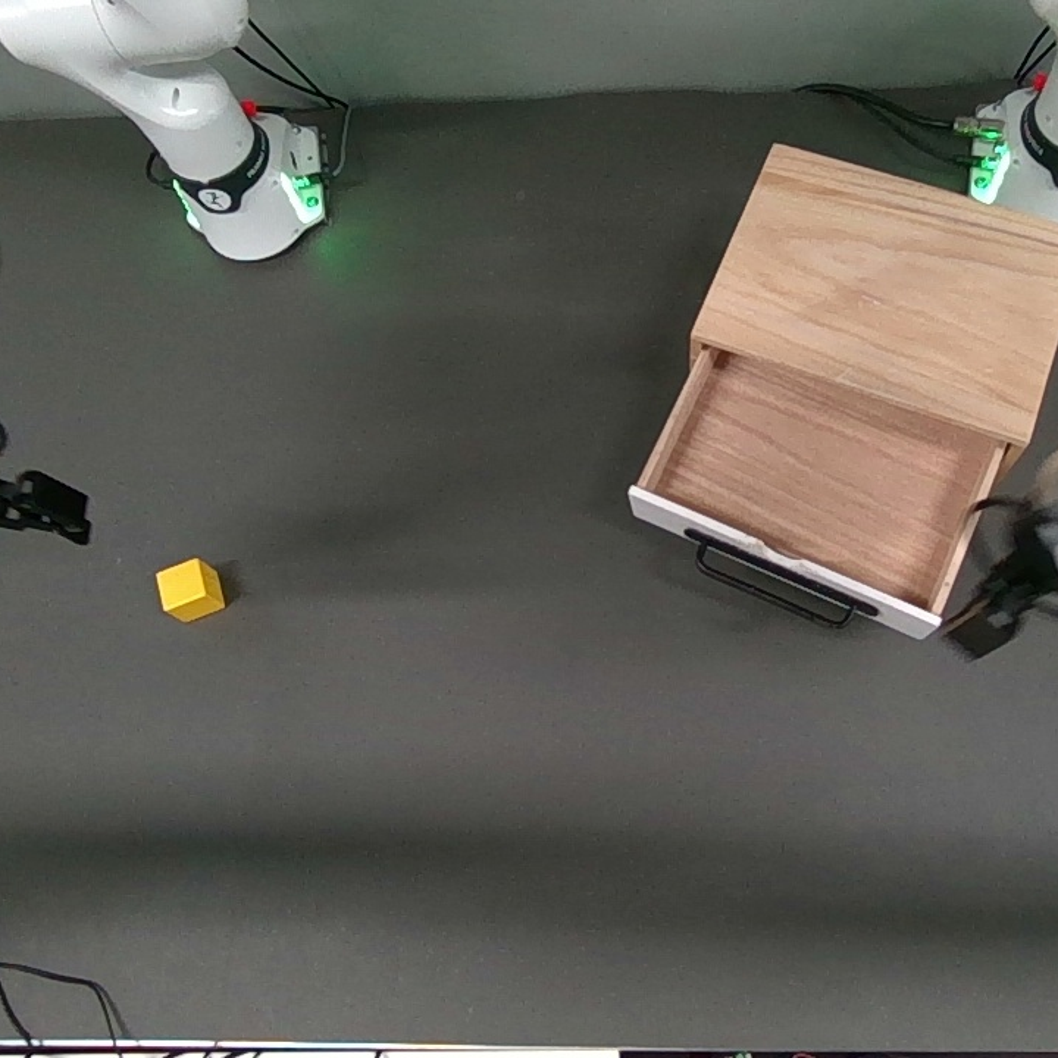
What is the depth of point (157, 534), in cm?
113.3
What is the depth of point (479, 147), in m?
1.31
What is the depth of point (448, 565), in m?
1.11
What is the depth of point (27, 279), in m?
1.27
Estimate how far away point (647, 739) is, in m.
1.03
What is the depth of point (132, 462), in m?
1.17
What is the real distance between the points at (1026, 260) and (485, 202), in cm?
68.5
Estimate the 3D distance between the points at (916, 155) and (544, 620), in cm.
79.5
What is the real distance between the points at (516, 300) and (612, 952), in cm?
77.4
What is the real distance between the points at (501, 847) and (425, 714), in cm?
16.5
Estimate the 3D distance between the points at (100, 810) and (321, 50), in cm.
99.1
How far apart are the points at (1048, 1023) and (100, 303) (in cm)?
138.0
